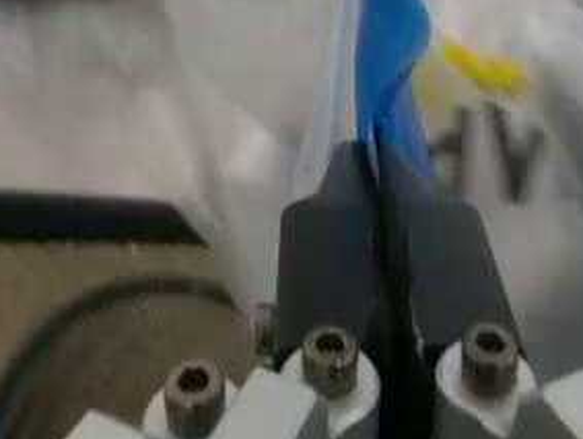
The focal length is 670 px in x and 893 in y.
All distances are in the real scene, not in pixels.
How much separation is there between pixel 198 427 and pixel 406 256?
40 millimetres

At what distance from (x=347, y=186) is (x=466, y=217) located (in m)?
0.023

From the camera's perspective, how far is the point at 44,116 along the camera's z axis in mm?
558

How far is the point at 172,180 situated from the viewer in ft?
2.195

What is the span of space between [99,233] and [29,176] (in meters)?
0.097

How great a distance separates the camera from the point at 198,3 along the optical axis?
49.0cm

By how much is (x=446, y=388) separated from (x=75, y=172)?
57.6cm

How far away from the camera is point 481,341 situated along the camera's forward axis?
0.091 m

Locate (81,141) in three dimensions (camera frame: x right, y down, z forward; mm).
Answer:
(-185, -53, 595)

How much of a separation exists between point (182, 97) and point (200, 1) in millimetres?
79

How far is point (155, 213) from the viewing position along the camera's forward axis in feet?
2.281

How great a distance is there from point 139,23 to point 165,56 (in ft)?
0.119

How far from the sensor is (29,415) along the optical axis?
0.334 meters

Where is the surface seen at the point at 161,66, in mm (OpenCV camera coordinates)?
(-100, -89, 519)

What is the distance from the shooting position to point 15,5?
1.394ft

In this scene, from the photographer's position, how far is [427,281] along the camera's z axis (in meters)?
0.102

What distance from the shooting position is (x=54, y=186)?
618 millimetres

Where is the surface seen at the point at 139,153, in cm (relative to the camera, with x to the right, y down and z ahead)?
(-14.3, -4.7, 63.4)
